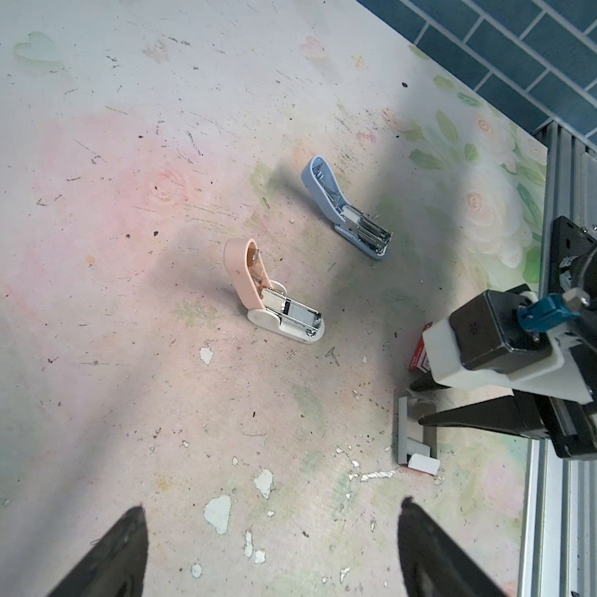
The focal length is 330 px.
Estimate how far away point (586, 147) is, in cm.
54.8
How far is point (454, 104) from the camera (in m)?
0.470
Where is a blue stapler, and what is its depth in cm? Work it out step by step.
Position in the image: (354, 227)
Opposite edges: (305, 167), (385, 256)
Size in the image = √((385 - 305)² + (256 - 167)²) = 120 px
Real size ≈ 11.1 cm
Depth = focal length × real size / size in the image = 330 × 11.1 / 120 = 30.5 cm
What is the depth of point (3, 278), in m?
0.223
